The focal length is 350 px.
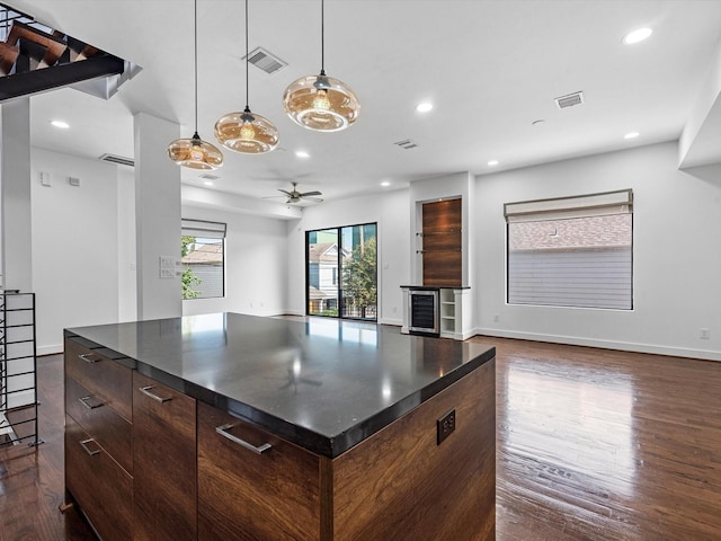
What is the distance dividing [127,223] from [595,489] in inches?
279

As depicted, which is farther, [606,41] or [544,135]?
[544,135]

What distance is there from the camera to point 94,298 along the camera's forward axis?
17.9ft

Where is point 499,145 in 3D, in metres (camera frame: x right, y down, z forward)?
(1.97, -1.76, 4.90)

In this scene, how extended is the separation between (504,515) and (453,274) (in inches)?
199

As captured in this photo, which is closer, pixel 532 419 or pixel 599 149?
pixel 532 419

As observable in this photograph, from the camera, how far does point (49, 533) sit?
166 cm

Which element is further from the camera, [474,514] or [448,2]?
[448,2]

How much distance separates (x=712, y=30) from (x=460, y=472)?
3.63 m

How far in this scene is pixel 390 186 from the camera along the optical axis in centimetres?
736

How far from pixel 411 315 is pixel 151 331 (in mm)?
5305

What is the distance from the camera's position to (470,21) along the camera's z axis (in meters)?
2.47

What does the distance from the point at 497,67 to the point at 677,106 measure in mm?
2357

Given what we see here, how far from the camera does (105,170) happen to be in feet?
18.3

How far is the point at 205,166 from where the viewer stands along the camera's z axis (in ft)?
8.21

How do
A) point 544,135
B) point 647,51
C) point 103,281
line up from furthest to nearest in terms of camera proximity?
point 103,281 → point 544,135 → point 647,51

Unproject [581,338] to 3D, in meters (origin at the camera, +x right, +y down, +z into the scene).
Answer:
(3.47, 1.07, 5.44)

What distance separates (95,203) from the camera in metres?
5.46

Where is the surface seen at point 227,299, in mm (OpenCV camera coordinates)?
(-3138, 675, 8148)

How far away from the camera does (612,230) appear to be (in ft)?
17.4

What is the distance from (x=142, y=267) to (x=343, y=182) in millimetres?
4228

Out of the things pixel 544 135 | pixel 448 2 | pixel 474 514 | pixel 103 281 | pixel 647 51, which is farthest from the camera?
pixel 103 281

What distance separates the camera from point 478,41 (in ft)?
8.76
